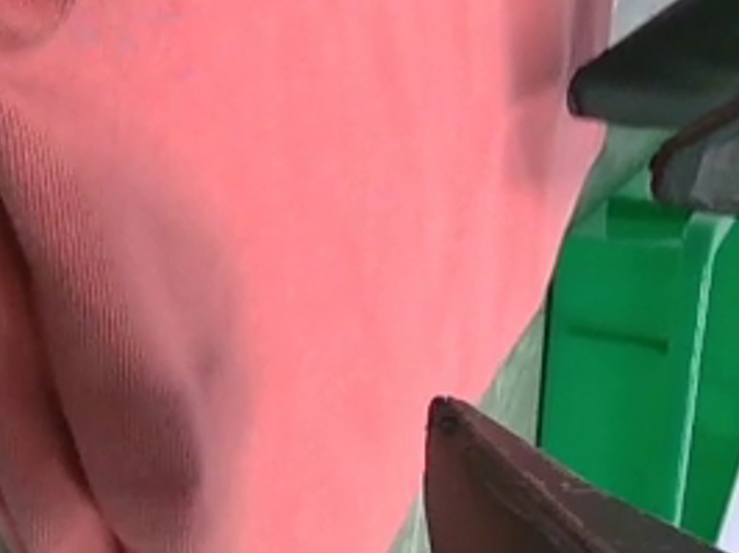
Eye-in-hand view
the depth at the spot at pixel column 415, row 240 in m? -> 0.243 meters
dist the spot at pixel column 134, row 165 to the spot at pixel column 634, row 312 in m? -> 0.342 meters
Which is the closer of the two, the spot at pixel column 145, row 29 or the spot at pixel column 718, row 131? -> The spot at pixel column 145, row 29
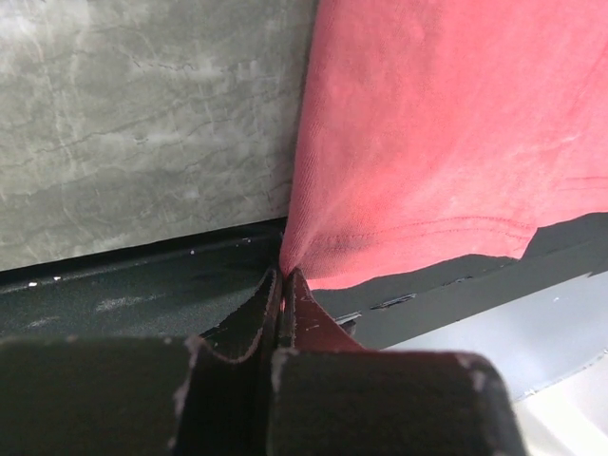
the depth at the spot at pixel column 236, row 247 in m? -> 0.134 meters
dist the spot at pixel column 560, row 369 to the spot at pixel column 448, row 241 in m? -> 0.595 meters
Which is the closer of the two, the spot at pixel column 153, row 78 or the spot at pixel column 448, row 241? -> The spot at pixel column 153, row 78
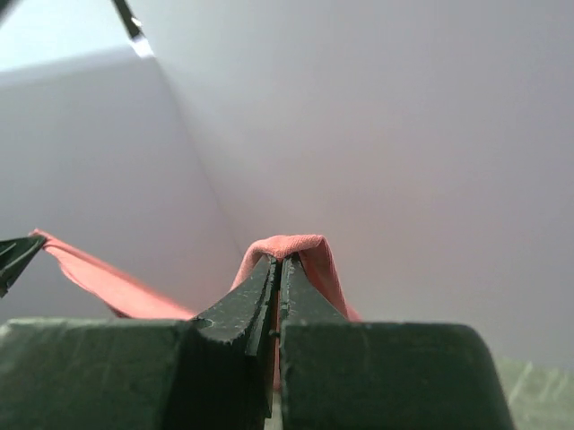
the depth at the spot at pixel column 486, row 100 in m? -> 0.569 meters
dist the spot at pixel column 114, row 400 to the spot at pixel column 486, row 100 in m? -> 0.662 meters
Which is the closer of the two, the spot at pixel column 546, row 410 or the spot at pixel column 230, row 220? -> The spot at pixel column 546, row 410
